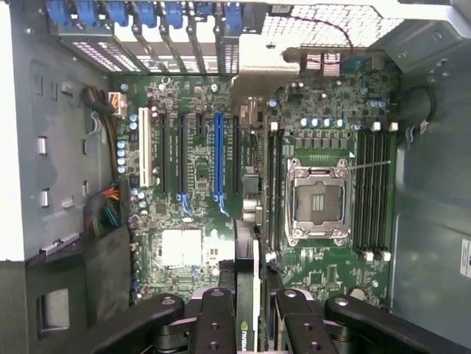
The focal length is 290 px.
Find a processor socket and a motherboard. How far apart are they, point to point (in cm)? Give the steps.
Processor socket: at (318, 191), depth ≈ 33.4 cm
Motherboard: at (202, 164), depth ≈ 33.0 cm
Offset across the image ≈ 13.7 cm
Depth offset = 33.4 - 33.0 = 0.4 cm
Total distance = √(offset across the image² + depth offset²) = √(13.7² + 0.4²) = 13.7 cm
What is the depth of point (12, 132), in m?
0.182
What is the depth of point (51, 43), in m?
0.216
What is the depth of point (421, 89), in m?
0.290
